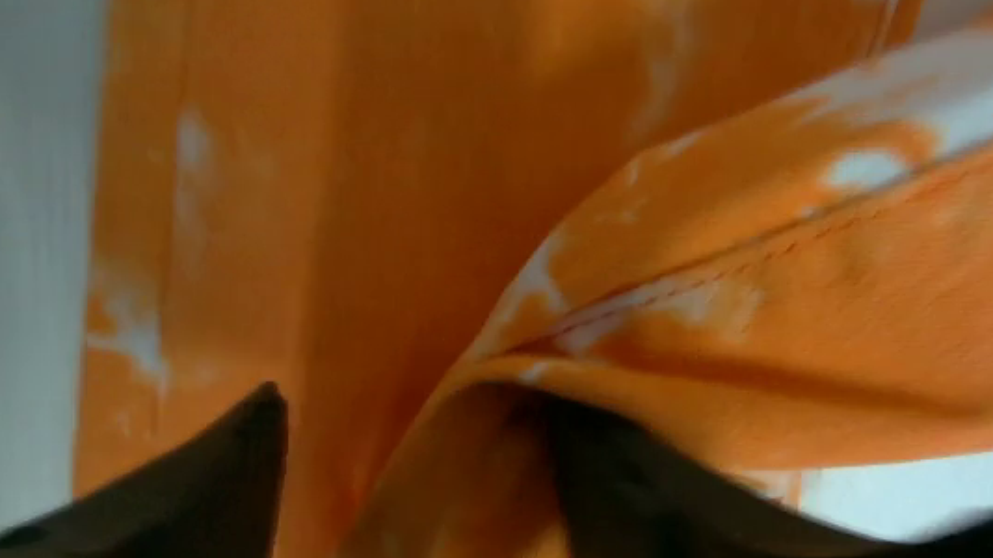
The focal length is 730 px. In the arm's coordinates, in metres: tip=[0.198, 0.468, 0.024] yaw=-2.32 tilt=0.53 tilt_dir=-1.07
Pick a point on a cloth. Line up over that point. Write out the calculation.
Cloth: pixel (486, 121)
Spot straight below the gripper: (409, 407)
Offset right in the picture ≈ 0.015 m
Offset up in the picture ≈ 0.055 m
Picture right, in the arm's axes = (cos(yaw), sin(yaw)) = (cos(-2.32), sin(-2.32)) = (-0.681, -0.732)
Picture up, in the arm's axes = (-sin(yaw), cos(yaw)) = (0.732, -0.681)
Move = offset right × picture right + offset up × picture up = 0.015 × (-0.681, -0.732) + 0.055 × (0.732, -0.681) = (0.030, -0.048) m
New position = tip + move = (0.198, 0.468) + (0.030, -0.048) = (0.228, 0.420) m
Length of the move = √(0.030² + (-0.048)²) = 0.057 m
Already lined up (within 0.02 m)? 0.057 ≥ 0.02, so no
